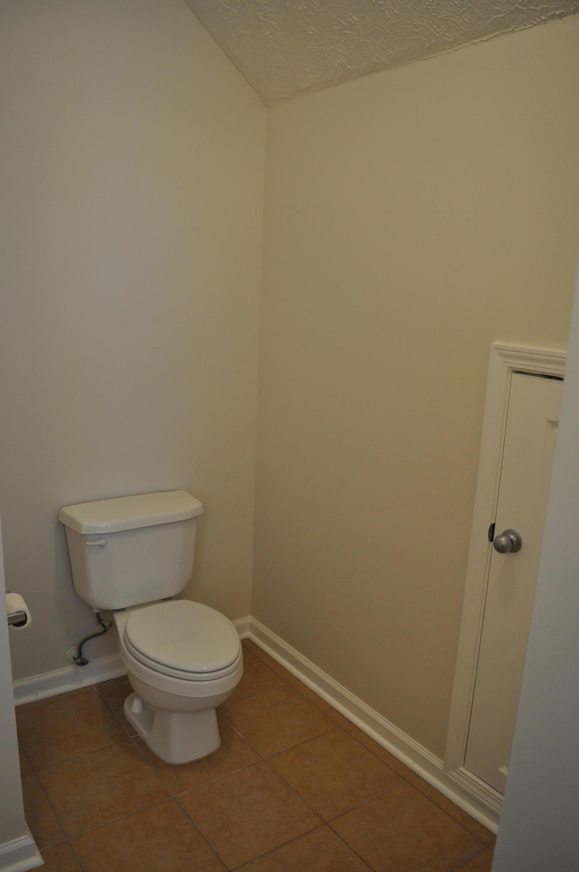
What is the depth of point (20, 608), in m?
1.791
